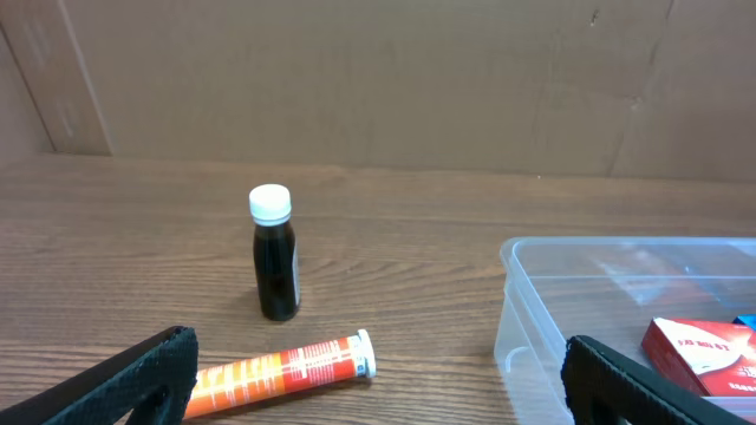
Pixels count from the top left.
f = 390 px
Input: A puck slides from the orange tube horizontally toward the left border of the image. Will it go over the image's central vertical line?
Output: no
Input: Measuring distance in pixels from the image's bottom edge, which of the white cap at (268, 195) or the orange tube is farther?
Output: the white cap
